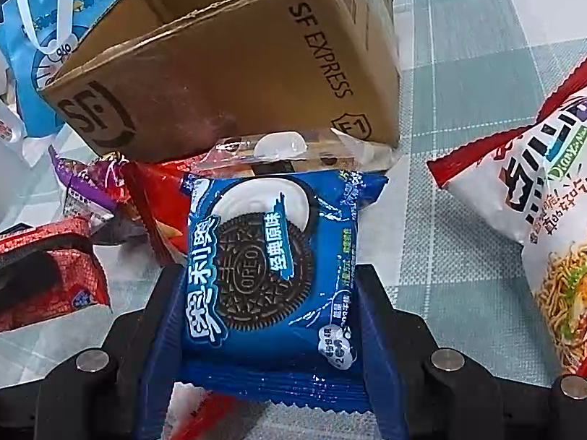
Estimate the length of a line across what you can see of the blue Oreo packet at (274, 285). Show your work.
Real size: about 4.4 cm
Opposite edges: (183, 279), (354, 292)
Size in the image = sqrt((354 - 183)^2 + (292 - 279)^2) = 171 px
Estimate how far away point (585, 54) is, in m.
0.207
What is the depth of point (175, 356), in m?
0.095
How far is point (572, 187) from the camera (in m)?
0.117
